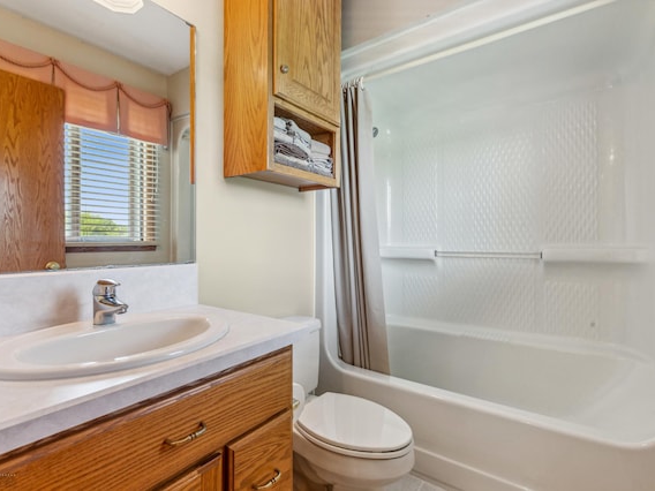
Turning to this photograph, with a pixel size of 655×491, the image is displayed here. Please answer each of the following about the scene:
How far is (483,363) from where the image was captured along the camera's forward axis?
6.63 feet

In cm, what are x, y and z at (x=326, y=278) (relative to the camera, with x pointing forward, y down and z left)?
(190, 19, 1)

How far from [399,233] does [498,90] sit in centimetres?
113

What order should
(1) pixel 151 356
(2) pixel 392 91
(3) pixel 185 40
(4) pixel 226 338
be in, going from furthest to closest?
(2) pixel 392 91
(3) pixel 185 40
(4) pixel 226 338
(1) pixel 151 356

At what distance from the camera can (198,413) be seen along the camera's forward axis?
0.65m

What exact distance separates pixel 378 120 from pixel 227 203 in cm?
159

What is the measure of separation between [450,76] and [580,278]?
1397 millimetres

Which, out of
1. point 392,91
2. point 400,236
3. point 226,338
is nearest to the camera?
point 226,338

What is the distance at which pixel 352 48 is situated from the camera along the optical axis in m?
1.72

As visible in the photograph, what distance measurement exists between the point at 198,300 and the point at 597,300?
210 centimetres

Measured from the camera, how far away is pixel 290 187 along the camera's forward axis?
5.62 feet

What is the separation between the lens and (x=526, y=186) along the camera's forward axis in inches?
81.7

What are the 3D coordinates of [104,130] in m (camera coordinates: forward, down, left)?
(0.99, -0.36, 0.70)

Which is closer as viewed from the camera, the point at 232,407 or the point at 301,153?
the point at 232,407

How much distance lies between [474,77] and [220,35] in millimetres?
1472

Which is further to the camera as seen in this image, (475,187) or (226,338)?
(475,187)

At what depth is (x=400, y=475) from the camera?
108 cm

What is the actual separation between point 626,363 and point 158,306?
2156 millimetres

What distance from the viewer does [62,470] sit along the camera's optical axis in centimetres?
47

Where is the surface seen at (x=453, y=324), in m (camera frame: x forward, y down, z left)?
(2.28, 0.55, -0.87)

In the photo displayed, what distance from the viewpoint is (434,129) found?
240 cm

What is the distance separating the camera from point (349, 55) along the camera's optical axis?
5.80 feet

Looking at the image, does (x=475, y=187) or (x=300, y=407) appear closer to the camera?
(x=300, y=407)
